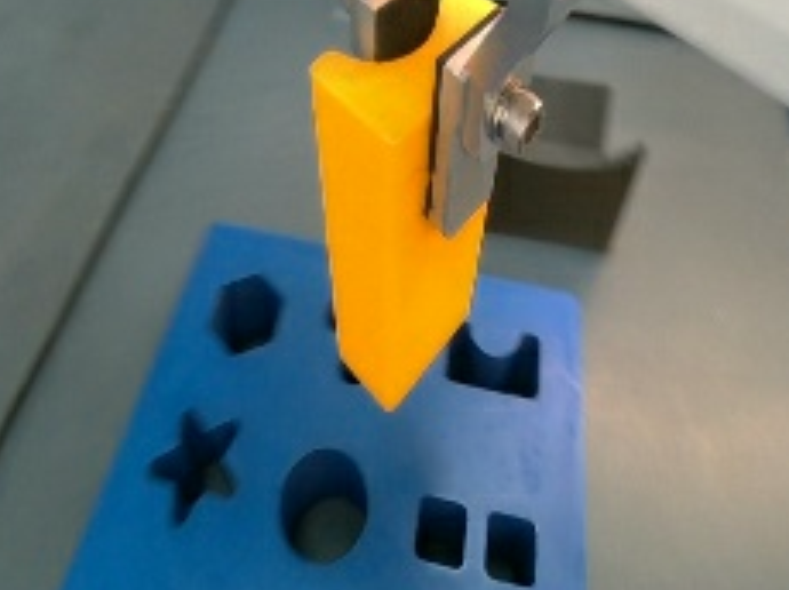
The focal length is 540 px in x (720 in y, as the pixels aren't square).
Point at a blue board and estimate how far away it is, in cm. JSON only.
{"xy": [258, 523], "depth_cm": 24.9}
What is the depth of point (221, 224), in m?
0.335
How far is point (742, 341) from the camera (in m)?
0.355
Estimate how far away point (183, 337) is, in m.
0.296
